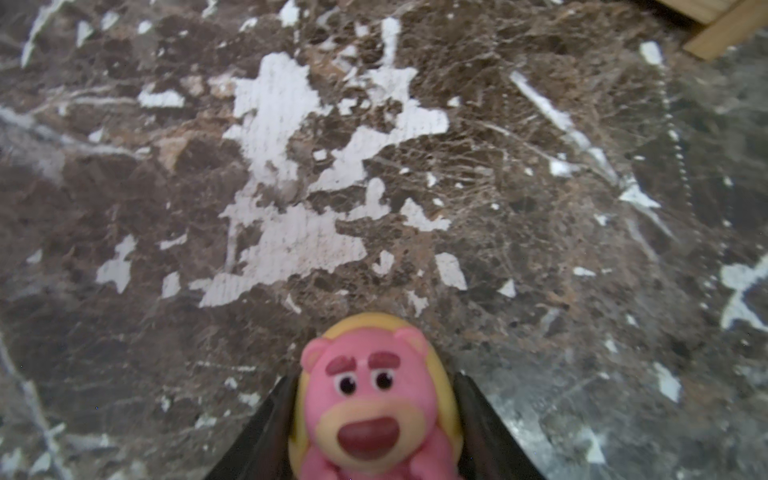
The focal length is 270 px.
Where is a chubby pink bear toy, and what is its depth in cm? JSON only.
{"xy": [377, 435], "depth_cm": 6.2}
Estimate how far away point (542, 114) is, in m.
0.111
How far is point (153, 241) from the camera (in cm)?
11.0
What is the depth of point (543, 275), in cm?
10.3
